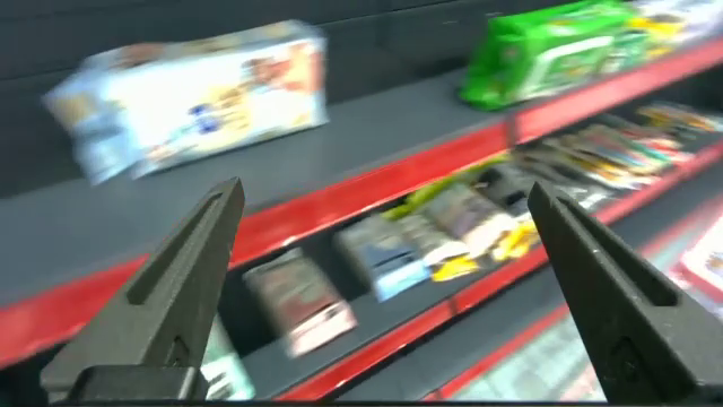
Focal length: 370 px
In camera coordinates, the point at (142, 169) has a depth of 39.9 centimeters.
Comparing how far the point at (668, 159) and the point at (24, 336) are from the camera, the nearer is the point at (24, 336).
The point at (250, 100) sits 39.6 centimeters from the camera.
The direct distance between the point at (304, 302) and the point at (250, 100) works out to 43.4 centimeters.
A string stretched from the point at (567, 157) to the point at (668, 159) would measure 30.0 centimeters.
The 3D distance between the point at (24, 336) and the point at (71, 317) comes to 3.3 centimeters.
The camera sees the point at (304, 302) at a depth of 71.5 centimeters.
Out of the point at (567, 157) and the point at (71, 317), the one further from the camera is the point at (567, 157).
